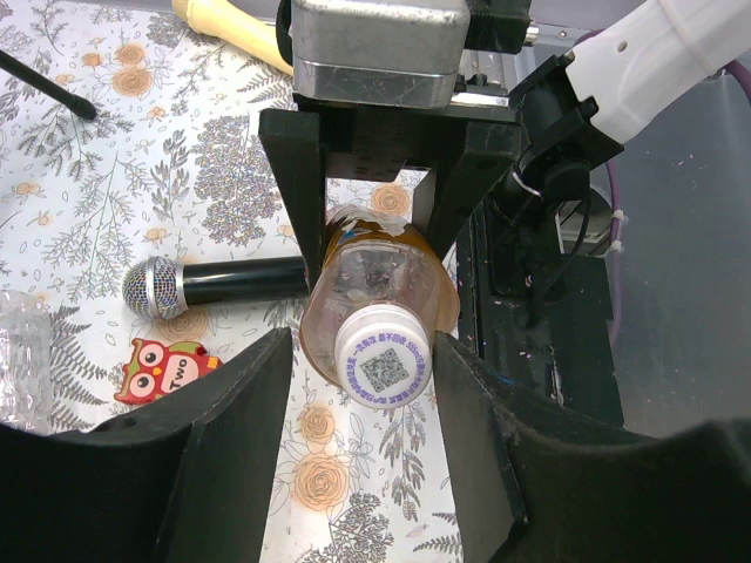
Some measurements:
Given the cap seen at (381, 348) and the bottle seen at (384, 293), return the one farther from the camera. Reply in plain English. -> My answer is the bottle.
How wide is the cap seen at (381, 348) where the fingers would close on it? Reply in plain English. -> Around 2.9 cm, I'd say.
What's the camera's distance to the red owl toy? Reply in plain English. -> Depth: 34.6 cm.
